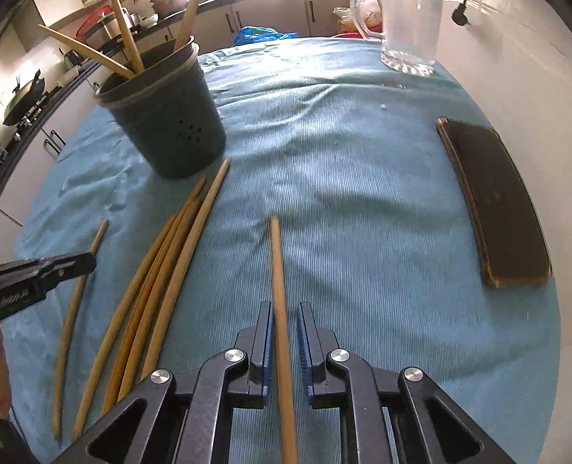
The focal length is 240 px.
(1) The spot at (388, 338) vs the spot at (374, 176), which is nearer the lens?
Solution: The spot at (388, 338) is nearer the lens.
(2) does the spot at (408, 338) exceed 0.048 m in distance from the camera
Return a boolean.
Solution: true
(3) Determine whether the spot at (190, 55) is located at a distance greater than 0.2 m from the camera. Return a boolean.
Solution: false
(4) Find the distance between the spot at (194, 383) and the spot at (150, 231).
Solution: ~0.141 m
